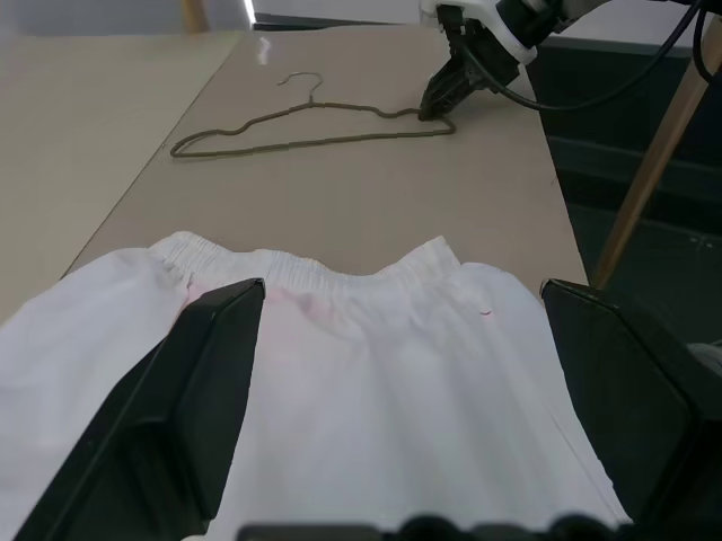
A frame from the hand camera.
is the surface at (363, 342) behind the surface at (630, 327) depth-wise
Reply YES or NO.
YES
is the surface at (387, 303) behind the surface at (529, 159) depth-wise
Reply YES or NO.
NO
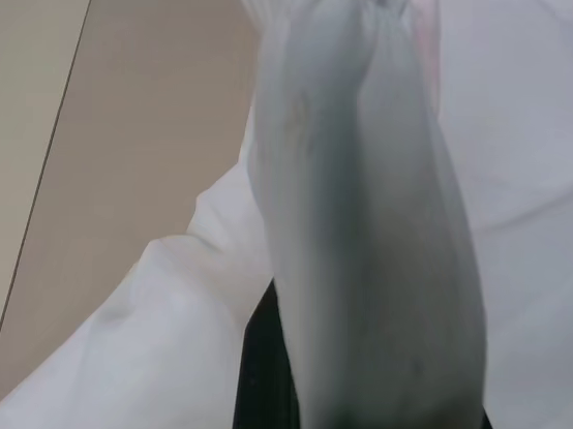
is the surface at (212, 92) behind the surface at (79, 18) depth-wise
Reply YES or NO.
NO
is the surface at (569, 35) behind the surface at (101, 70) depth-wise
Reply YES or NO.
NO
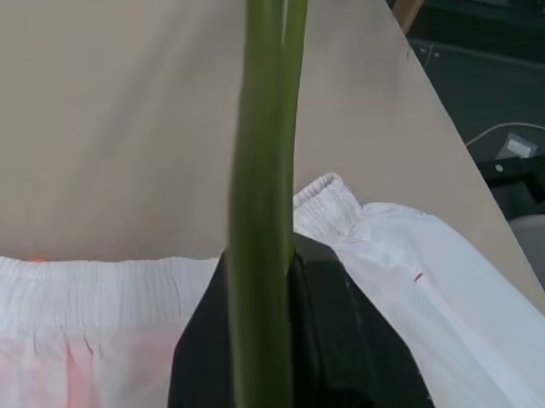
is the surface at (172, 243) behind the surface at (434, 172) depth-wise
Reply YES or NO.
NO
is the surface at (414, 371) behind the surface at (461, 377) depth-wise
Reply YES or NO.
NO
